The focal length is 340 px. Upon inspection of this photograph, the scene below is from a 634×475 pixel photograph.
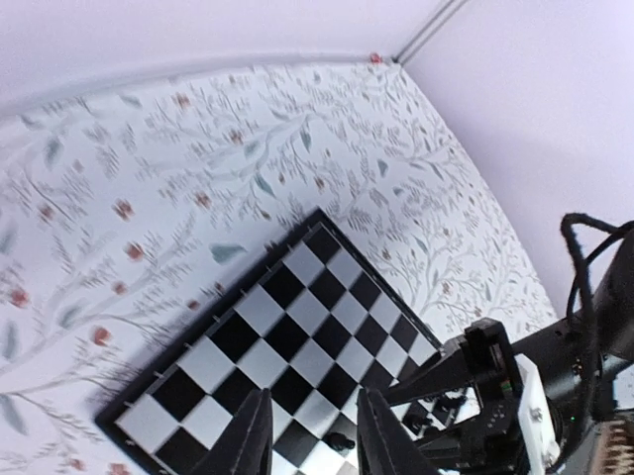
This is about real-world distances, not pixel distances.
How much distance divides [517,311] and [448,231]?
0.20 metres

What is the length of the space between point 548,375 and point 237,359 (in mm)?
219

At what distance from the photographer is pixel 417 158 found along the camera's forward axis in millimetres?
509

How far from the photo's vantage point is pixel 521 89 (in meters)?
0.54

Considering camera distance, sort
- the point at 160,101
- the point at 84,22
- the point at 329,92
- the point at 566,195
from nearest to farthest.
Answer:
1. the point at 84,22
2. the point at 160,101
3. the point at 329,92
4. the point at 566,195

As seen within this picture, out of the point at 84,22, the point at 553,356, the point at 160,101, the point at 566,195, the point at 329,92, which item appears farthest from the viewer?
the point at 566,195

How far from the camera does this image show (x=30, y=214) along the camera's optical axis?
0.21 metres

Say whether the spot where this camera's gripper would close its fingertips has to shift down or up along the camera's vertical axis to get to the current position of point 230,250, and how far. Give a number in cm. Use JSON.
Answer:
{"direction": "up", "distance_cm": 3.6}

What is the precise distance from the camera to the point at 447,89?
2.118 ft

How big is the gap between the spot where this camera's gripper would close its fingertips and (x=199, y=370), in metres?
0.16

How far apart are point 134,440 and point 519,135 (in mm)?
744

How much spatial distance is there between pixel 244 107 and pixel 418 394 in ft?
1.12

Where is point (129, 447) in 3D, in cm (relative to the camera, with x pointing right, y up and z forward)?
(-12.7, -14.8, 17.6)

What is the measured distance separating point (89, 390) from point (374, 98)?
21.36 inches

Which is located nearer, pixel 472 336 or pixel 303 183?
pixel 472 336

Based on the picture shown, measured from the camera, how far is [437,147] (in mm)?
561

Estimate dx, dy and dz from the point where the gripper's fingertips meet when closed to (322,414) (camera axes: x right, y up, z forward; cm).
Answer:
(0.7, -10.0, 16.2)

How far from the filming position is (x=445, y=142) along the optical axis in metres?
0.59

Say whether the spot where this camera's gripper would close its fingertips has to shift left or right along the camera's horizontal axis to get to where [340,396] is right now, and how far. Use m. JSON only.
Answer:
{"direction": "right", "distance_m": 0.022}

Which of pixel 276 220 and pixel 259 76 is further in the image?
pixel 259 76

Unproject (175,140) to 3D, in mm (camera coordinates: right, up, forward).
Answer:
(-138, 93, 310)

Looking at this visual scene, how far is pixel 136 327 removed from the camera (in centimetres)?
22.8

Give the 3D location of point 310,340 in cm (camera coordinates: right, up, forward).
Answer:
(-0.3, -9.3, 27.9)

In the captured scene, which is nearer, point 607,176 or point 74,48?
point 74,48

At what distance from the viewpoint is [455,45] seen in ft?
1.96

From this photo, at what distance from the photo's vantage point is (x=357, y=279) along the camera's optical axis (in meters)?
0.33

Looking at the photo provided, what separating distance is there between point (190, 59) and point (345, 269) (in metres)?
0.32
